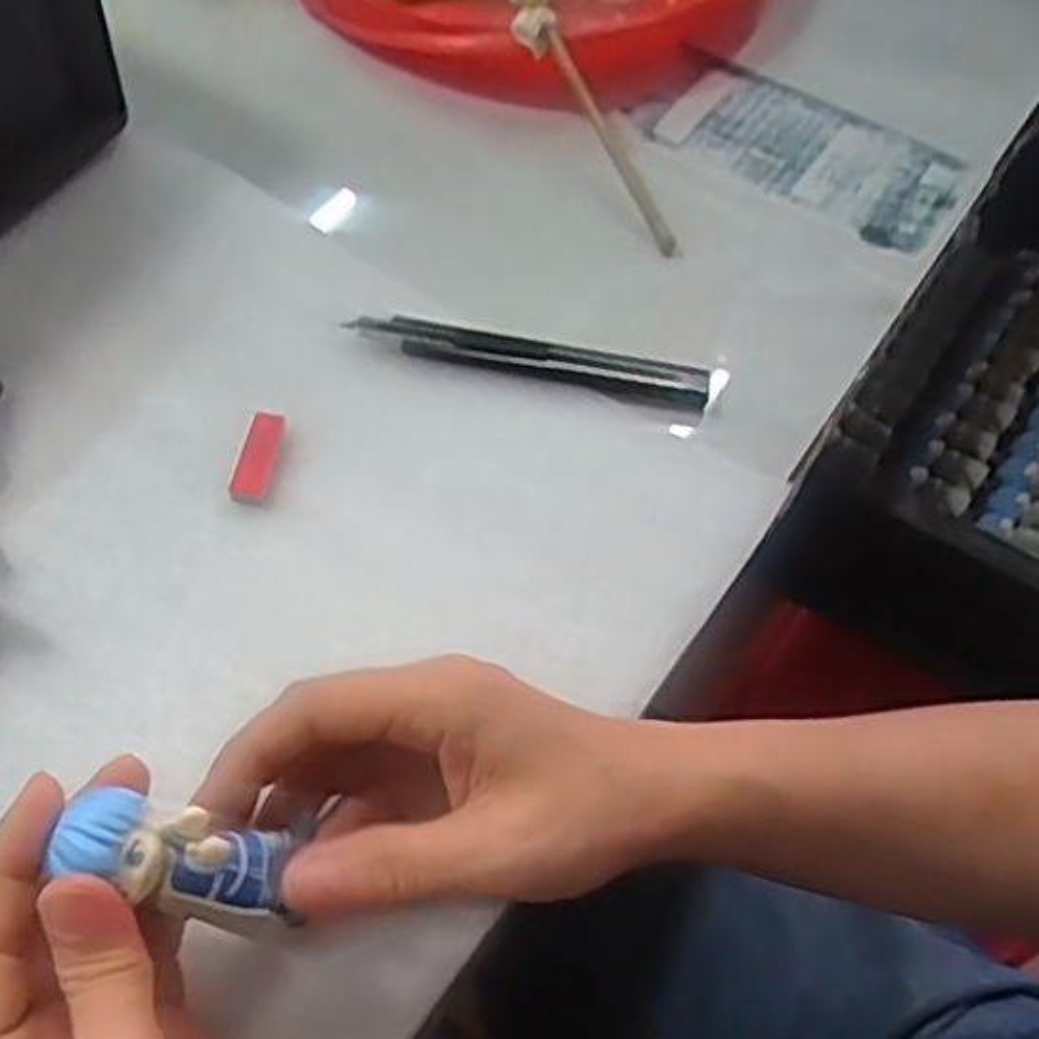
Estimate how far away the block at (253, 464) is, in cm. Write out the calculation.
Opposite edges: (271, 412), (243, 504)
Actual span ≈ 3.4 cm
Span in the image = √((271 − 243)² + (504 − 412)²) = 96 px
Focal length ≈ 1080 px
Distance = focal length × actual span / span in the image = 1080 × 3.4 / 96 = 38.2 cm
